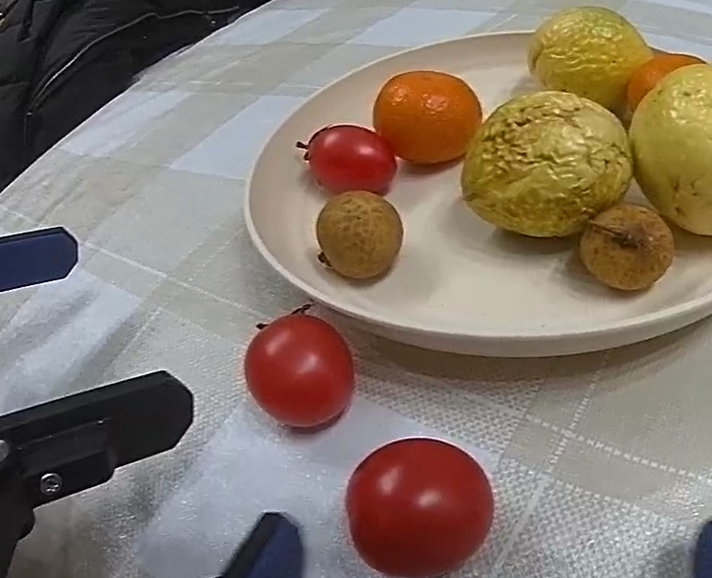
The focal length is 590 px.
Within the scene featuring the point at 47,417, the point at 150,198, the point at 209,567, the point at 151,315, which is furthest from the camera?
the point at 150,198

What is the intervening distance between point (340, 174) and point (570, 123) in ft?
0.303

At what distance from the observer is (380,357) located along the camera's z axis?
0.177 meters

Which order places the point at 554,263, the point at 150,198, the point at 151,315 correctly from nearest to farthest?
the point at 554,263 < the point at 151,315 < the point at 150,198

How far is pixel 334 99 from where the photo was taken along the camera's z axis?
26.4 cm

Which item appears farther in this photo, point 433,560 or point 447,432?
point 447,432

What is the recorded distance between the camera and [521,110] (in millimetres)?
168

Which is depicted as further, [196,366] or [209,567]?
[196,366]

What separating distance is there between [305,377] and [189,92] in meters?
0.324

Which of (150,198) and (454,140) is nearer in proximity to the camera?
(454,140)

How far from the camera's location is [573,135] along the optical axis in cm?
15.6

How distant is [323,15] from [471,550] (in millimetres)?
469

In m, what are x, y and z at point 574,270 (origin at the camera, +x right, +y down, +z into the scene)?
(0.069, -0.007, 0.178)

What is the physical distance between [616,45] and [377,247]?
137 mm

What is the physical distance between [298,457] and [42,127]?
0.721 meters

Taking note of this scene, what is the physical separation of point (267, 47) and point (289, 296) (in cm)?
30.4

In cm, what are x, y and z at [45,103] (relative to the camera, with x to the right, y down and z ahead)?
(-42.5, -25.4, 68.1)

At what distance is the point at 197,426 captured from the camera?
6.96 inches

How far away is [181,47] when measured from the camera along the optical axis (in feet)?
2.715

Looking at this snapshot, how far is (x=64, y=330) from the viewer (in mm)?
236

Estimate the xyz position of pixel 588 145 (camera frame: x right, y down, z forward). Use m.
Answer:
(0.064, -0.043, 0.156)

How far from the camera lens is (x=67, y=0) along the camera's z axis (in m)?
0.702

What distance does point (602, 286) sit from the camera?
17.0 centimetres
